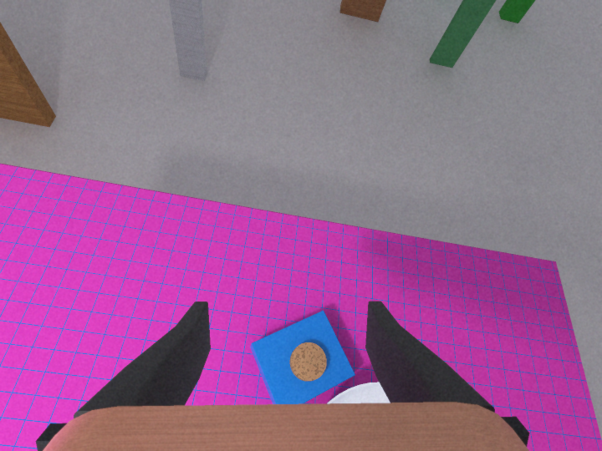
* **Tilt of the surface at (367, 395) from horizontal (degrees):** 51
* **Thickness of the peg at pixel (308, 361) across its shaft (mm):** 32
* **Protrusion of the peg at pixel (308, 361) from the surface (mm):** 7
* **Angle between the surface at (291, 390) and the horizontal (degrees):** 0
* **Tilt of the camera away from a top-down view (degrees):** 29
